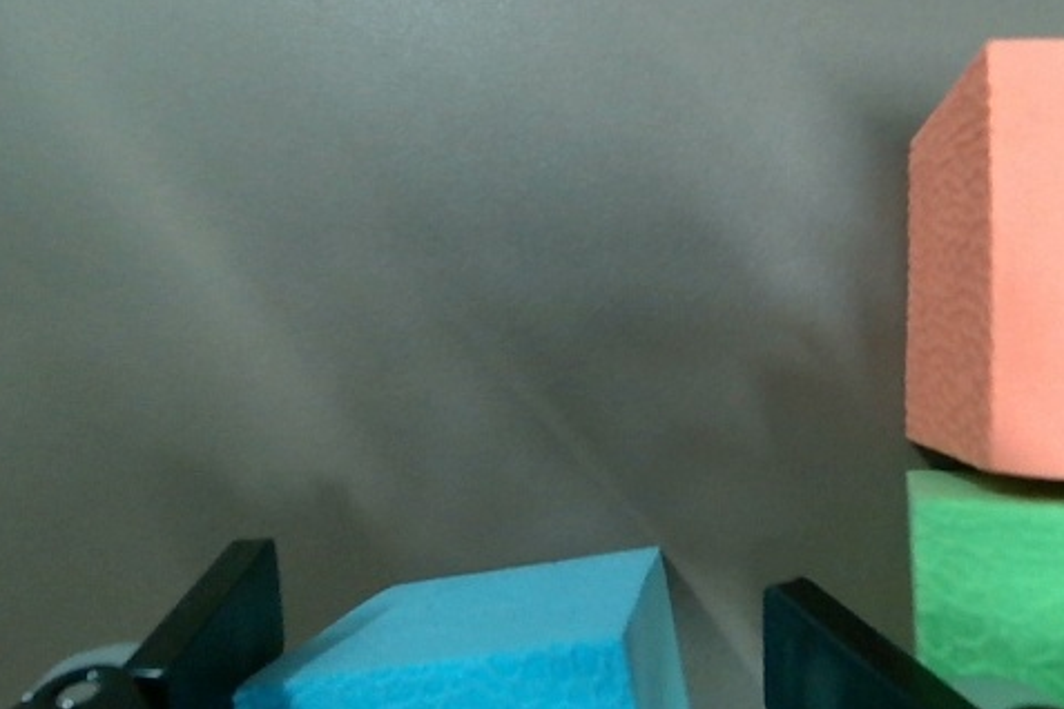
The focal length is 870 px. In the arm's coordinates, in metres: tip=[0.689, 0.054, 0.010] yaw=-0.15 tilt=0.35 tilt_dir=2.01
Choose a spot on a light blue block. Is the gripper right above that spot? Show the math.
Light blue block: at (545, 665)
Going straight down, the gripper lands at: (551, 537)
Offset right in the picture ≈ 0.014 m
Offset up in the picture ≈ -0.005 m
Picture right, in the arm's axes = (cos(yaw), sin(yaw)) = (cos(-0.15), sin(-0.15)) = (0.989, -0.149)
Picture up, in the arm's axes = (-sin(yaw), cos(yaw)) = (0.149, 0.989)
Move = offset right * picture right + offset up * picture up = 0.014 * (0.989, -0.149) + (-0.005) * (0.149, 0.989) = (0.013, -0.007) m
Target = tip + move = (0.689, 0.054) + (0.013, -0.007) = (0.702, 0.047) m
Length of the move = sqrt(0.013^2 + (-0.007)^2) = 0.015 m
Lined up (within 0.02 m)? 0.015 < 0.02, so yes
